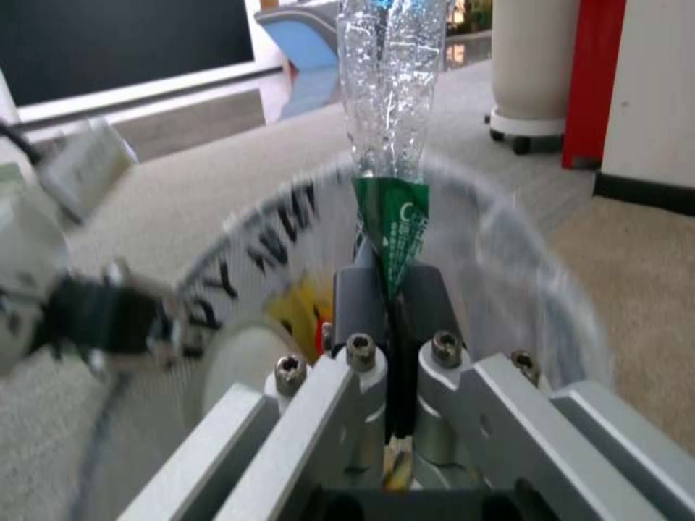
- For this image, determine the depth of the point at (460, 153).
[1] 150.0 centimeters
[2] 81.5 centimeters
- 1
- What depth does the camera see the point at (163, 275) at?
[1] 29.2 centimeters
[2] 199.2 centimeters
[3] 55.4 centimeters
[4] 105.0 centimeters
- 4
- i need the depth for the point at (220, 333)
[1] 26.2 centimeters
[2] 50.5 centimeters
- 1
- need distance the point at (506, 146) to the point at (307, 250)
[1] 72.5 centimeters
[2] 145.9 centimeters
- 2
- What is the distance between the camera and the point at (506, 146)?
[1] 149.1 centimeters
[2] 259.0 centimeters
- 1
